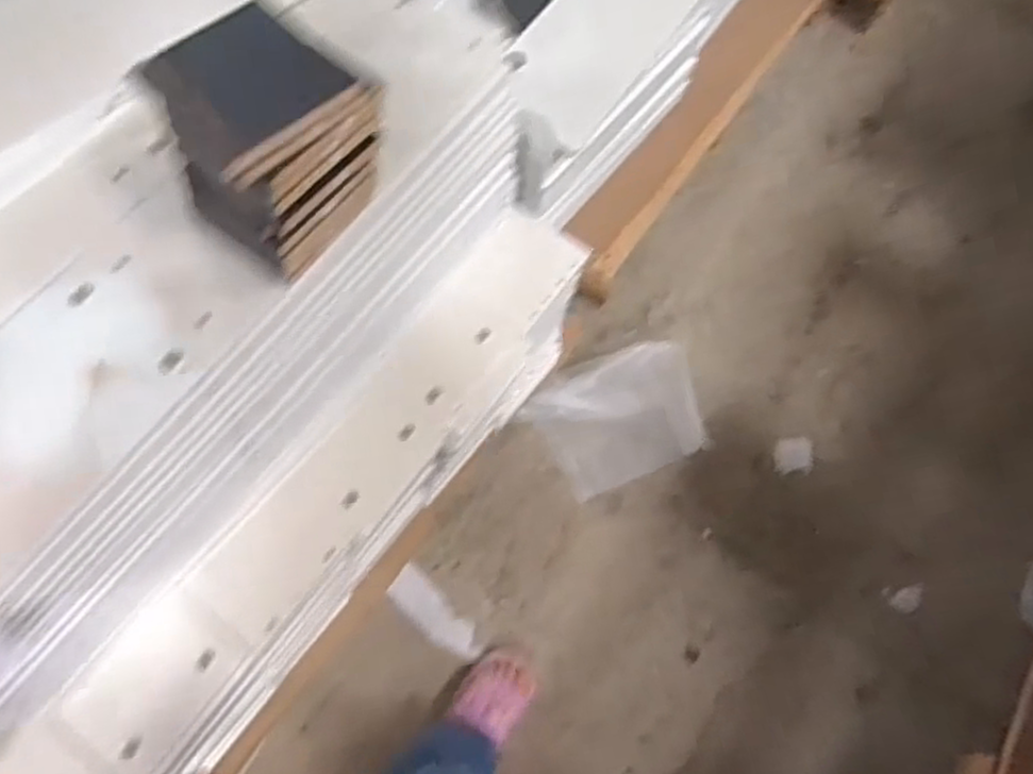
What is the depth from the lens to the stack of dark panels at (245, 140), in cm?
64.4
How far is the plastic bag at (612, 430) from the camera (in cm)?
137.5
